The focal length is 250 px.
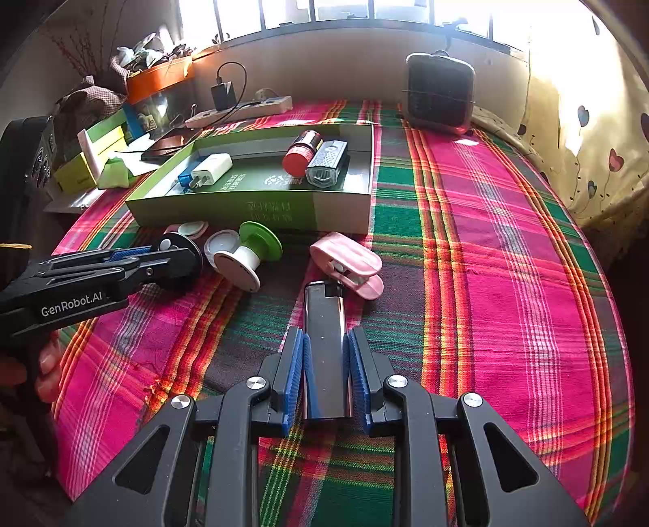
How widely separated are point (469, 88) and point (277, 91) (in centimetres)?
47.4

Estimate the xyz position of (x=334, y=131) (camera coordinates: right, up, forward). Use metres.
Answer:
(0.013, 0.158, 0.250)

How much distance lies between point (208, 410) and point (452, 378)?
0.369 ft

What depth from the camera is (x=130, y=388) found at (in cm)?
11.0

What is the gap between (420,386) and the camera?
0.240 feet

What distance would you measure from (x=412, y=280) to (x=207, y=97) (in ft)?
2.590

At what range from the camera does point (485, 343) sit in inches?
4.57

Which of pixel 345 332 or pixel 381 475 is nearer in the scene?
pixel 381 475

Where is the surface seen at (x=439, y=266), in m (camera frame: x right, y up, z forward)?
(0.078, 0.004, 0.154)

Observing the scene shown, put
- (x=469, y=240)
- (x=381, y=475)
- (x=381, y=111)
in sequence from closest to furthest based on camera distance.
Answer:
(x=381, y=475) < (x=469, y=240) < (x=381, y=111)

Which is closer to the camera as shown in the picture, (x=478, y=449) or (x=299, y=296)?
(x=478, y=449)

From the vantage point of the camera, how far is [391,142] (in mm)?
290

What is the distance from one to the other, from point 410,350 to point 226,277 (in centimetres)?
11.6

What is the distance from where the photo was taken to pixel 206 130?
0.431 m

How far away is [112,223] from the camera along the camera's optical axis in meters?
0.239

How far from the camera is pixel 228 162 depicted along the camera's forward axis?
255mm

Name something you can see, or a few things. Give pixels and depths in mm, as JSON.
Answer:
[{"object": "pink clip", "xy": [348, 264], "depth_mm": 132}]

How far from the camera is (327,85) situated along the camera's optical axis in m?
0.479
